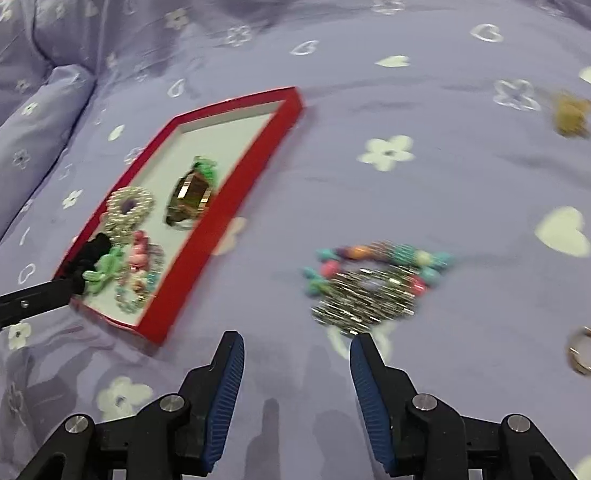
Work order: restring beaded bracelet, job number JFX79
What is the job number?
The job number is JFX79.

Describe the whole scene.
A purple cloth with pale flowers and hearts is spread out under a black gripper. A shallow box with red sides and a whitish inside holds beaded jewelry and other small items. More colorful beaded jewelry lies on the cloth near the middle, with a couple of small objects at the right.

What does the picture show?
A robot gripper is above a purple floral cloth with some jewelry on it and a red-sided box holding more small items.

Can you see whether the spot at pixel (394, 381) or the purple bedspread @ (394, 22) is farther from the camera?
the purple bedspread @ (394, 22)

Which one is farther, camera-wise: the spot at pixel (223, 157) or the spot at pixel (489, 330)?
The spot at pixel (223, 157) is further away.

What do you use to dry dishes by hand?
A dish towel

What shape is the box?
The box is rectangular.

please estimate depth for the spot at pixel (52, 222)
It's roughly 0.44 metres from the lens.

